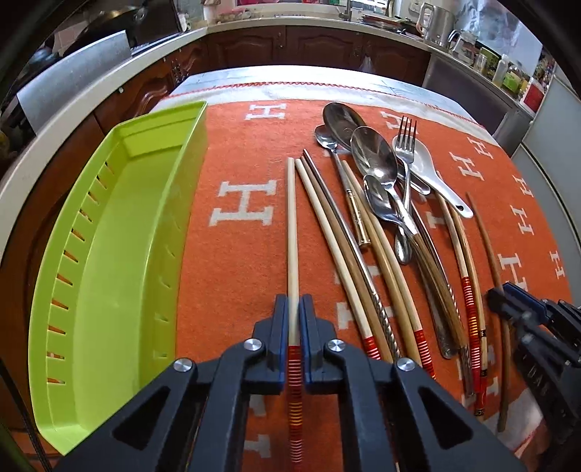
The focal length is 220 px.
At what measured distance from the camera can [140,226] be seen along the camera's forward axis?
154 millimetres

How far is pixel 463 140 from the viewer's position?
246 mm

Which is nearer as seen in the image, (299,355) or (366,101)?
(299,355)

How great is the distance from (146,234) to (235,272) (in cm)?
8.3

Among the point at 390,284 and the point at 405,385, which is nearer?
the point at 405,385

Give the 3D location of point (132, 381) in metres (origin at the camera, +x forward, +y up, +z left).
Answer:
(0.098, -0.087, 0.102)

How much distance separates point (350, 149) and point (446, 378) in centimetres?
20.2

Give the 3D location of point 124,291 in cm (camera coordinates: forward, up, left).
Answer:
(12.7, -3.3, 12.0)

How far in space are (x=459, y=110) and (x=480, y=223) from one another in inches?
15.85

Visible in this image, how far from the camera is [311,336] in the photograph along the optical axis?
8.8 cm

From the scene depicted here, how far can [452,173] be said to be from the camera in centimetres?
19.8

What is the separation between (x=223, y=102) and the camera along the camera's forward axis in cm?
25.6

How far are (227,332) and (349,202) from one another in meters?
0.123

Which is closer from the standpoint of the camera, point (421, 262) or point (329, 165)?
point (421, 262)

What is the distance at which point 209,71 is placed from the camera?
2.445ft

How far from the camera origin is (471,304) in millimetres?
121

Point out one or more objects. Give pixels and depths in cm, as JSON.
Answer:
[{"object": "white ceramic spoon", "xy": [431, 174], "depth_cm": 17.5}, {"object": "lime-green tray", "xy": [108, 232], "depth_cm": 14.9}, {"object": "fork", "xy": [405, 145], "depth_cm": 19.1}, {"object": "pale chopstick", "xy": [291, 225], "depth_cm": 15.4}]

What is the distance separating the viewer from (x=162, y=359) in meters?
0.092
